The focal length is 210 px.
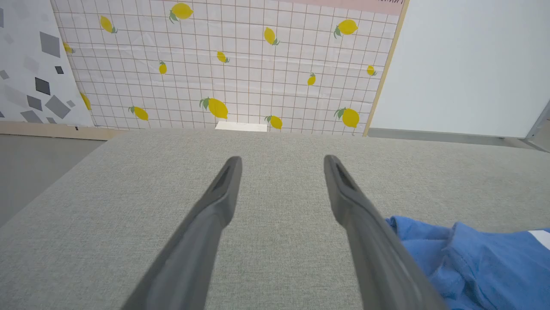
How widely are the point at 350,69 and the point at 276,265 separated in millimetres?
752

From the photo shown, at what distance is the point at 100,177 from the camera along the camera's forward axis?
0.915 ft

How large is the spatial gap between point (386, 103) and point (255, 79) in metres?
0.649

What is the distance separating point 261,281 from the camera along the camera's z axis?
173mm

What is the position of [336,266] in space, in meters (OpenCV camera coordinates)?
(0.056, 0.106, 0.187)

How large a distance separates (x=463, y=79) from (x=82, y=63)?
5.209 feet

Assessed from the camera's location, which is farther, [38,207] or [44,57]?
[44,57]

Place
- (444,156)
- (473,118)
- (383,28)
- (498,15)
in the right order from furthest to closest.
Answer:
(473,118) > (498,15) > (383,28) > (444,156)

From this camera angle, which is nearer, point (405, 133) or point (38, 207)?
point (38, 207)

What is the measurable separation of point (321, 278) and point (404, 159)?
0.877 feet

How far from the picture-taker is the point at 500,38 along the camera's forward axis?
84.9 cm

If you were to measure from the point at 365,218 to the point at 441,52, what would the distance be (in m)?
1.147

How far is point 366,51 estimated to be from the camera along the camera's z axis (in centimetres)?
73.4

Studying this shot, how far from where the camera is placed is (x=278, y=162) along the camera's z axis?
1.042 ft

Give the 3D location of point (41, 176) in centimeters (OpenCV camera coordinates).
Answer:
(-83.1, 10.2, 72.0)

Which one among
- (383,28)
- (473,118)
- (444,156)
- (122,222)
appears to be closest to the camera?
(122,222)

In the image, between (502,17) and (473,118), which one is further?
(473,118)

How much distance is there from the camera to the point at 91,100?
2.687ft

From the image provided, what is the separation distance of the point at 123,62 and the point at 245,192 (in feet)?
2.591

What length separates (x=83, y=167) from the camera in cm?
30.0

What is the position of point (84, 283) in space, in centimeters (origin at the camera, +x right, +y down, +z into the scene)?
(-15.6, 11.1, 16.5)

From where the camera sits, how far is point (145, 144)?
1.148 feet

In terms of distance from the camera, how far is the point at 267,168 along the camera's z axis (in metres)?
0.301
